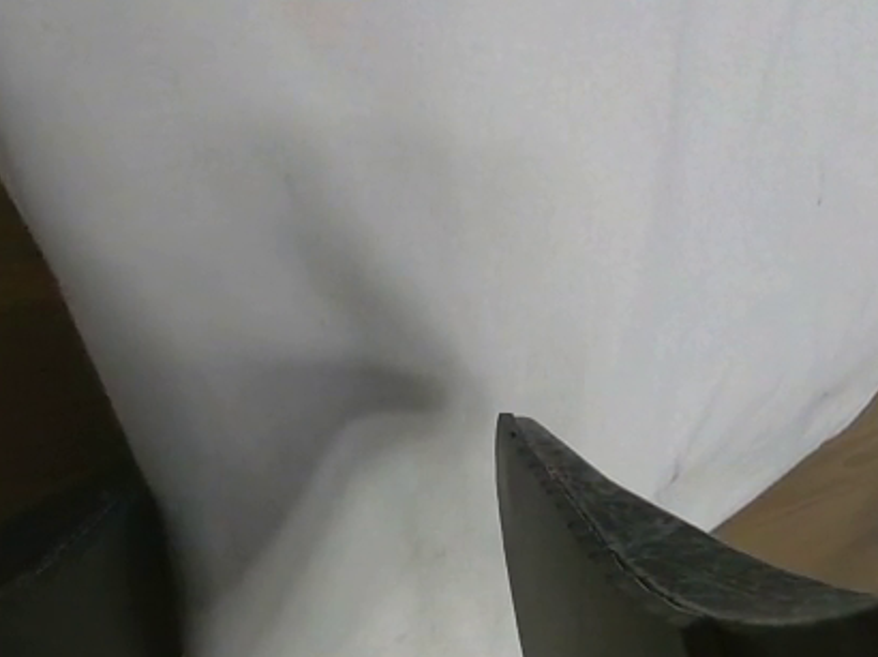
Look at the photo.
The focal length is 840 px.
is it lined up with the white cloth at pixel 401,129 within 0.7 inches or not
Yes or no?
no
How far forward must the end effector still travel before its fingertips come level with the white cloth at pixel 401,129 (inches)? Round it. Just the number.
1
